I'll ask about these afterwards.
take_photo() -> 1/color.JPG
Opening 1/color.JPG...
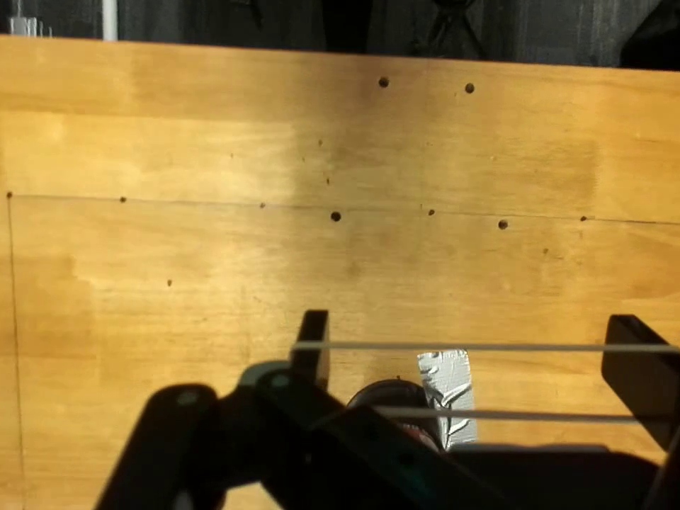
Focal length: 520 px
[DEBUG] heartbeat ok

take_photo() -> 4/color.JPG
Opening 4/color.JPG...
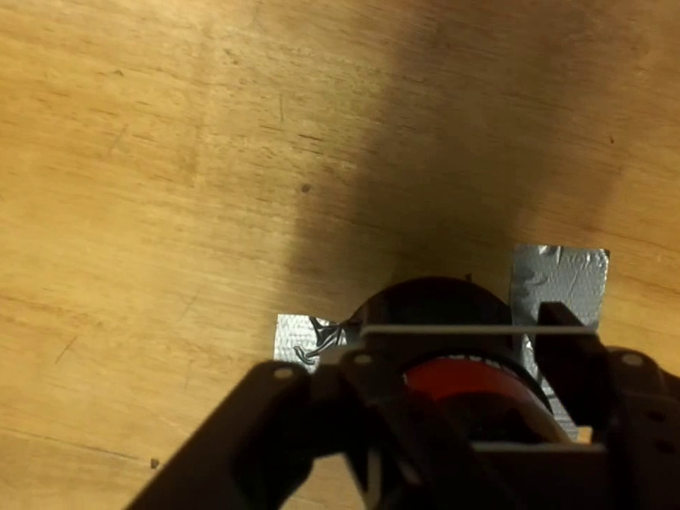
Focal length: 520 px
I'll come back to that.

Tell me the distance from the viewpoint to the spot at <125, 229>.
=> 260 mm.
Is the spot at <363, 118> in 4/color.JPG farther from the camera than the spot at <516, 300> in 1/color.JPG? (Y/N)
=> N.
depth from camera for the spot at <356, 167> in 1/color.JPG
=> 485 mm.
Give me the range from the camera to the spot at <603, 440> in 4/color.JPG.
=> 108 mm.
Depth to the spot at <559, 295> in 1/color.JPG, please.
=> 491 mm.
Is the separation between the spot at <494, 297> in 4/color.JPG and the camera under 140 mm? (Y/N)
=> N.
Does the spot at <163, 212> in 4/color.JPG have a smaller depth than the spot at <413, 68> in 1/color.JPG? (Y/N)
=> Y.
